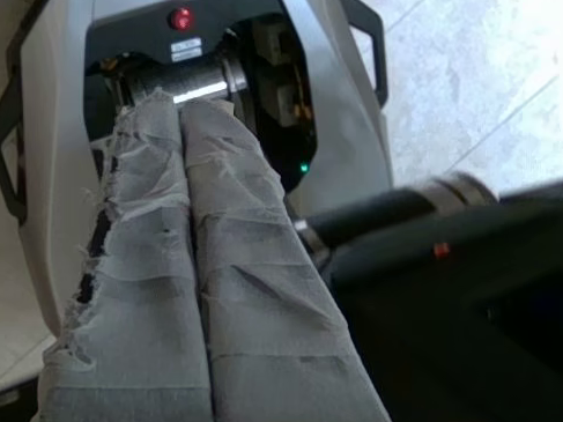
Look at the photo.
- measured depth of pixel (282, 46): 1089 millimeters
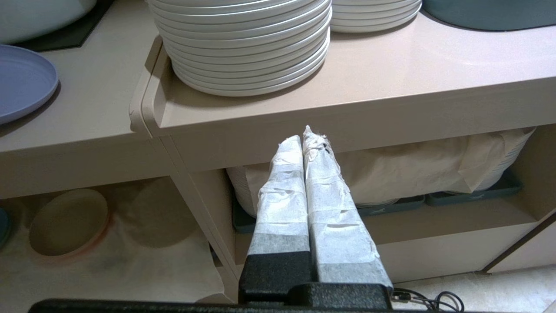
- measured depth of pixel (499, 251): 889 millimeters
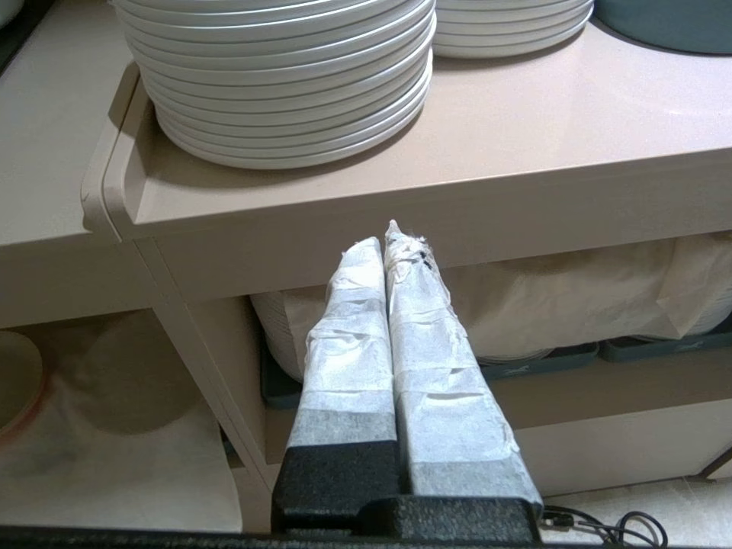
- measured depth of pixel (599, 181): 369 millimeters
